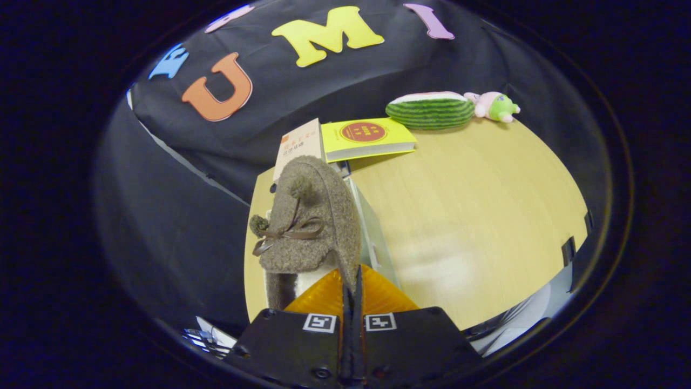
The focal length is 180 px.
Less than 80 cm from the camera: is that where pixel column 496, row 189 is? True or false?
True.

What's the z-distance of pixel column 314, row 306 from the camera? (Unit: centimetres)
8.6 cm from the camera.

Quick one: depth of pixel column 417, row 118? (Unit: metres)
I'd estimate 0.455 m.

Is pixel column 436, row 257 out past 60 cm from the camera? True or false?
False.

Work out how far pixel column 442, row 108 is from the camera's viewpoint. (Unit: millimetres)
395 mm.

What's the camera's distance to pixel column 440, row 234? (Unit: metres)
Around 0.344 m.

